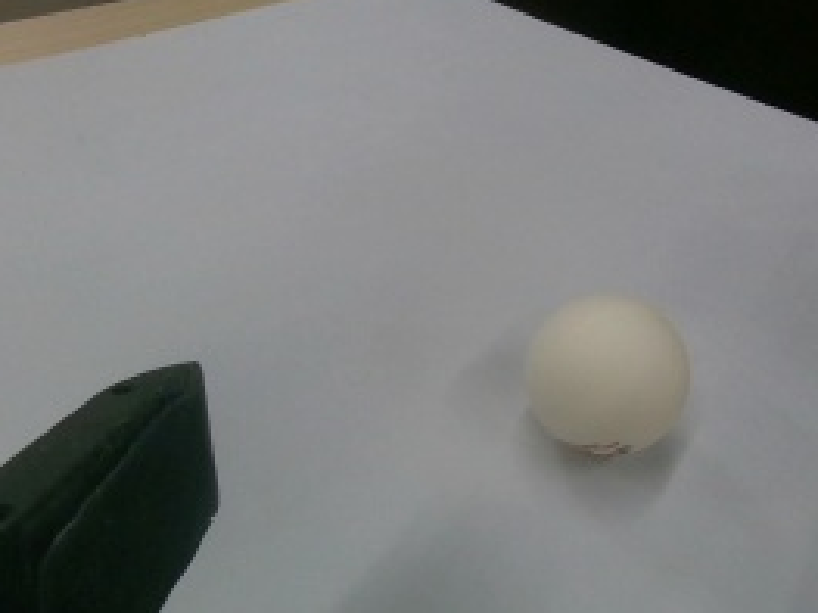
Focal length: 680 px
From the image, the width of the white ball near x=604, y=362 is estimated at 3.8 cm.
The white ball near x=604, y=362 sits 15.3 cm from the camera.
